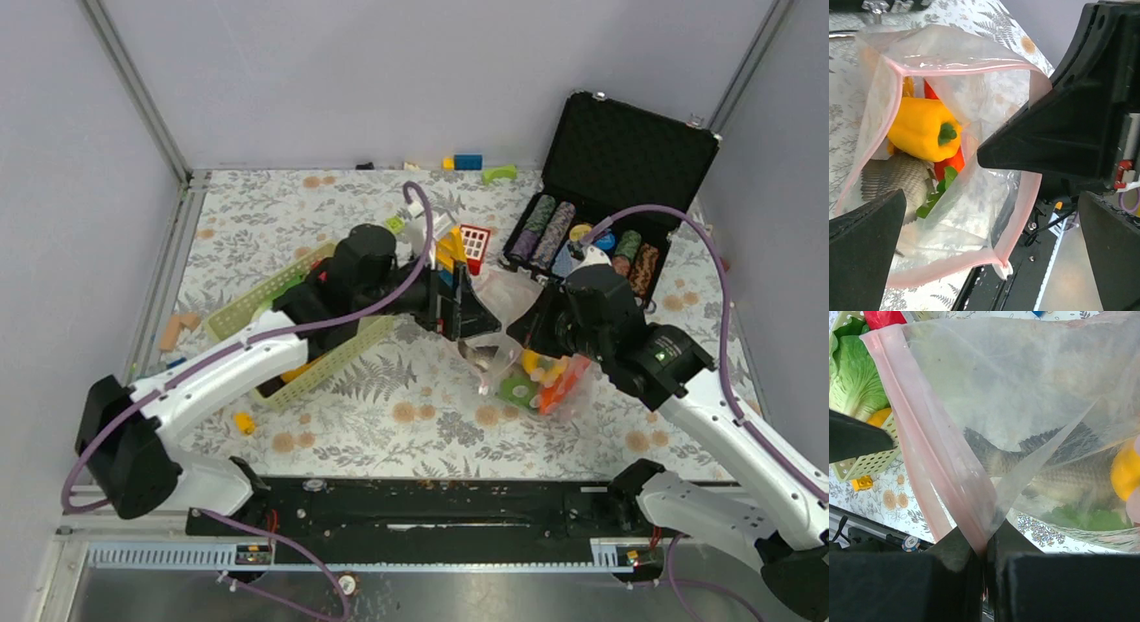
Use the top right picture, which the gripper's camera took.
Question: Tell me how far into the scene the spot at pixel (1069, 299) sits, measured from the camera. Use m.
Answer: 0.514 m

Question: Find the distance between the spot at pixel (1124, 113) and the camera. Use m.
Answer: 0.155 m

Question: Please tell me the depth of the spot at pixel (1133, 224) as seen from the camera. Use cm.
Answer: 9.5 cm

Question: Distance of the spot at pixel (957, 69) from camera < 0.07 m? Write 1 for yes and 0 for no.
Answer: 0

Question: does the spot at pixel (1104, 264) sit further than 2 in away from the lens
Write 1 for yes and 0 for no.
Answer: 1

